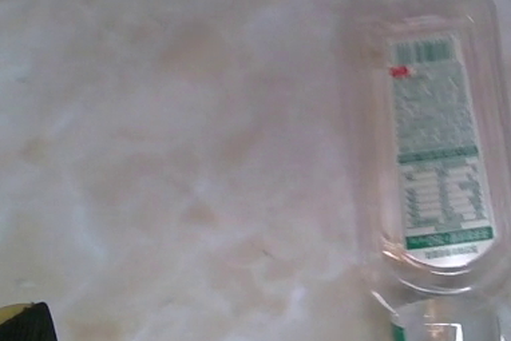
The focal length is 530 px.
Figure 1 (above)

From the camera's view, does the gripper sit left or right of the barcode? Left
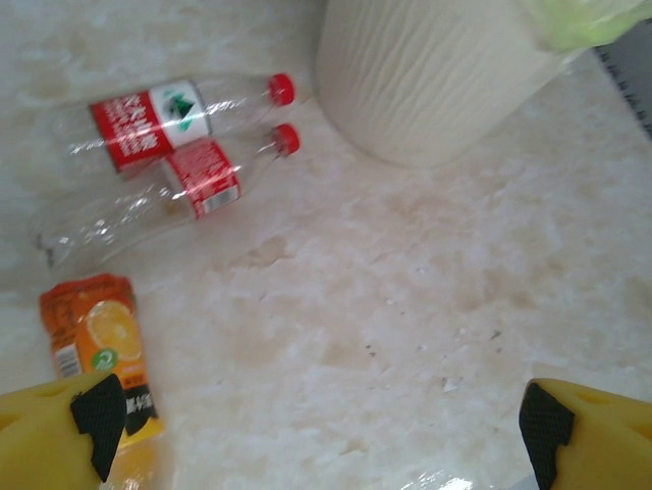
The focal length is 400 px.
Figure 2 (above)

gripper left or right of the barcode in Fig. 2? Right
